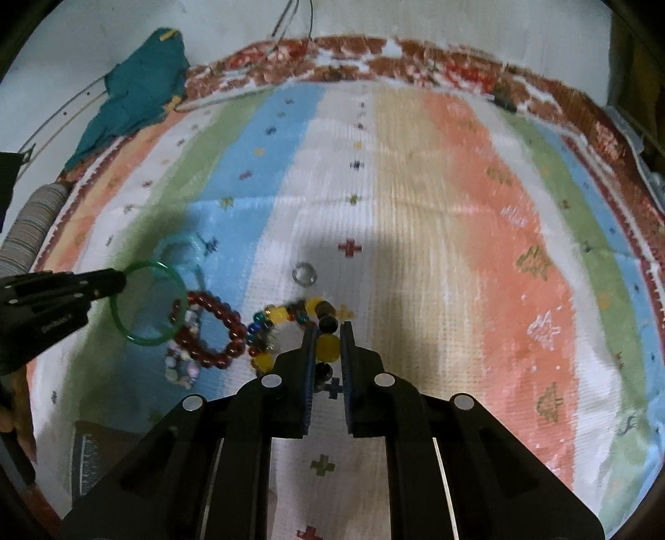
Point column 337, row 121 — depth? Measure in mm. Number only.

353

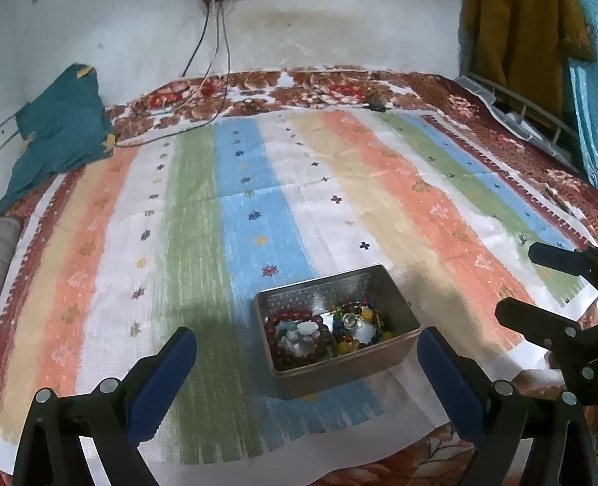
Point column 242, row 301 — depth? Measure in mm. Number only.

324

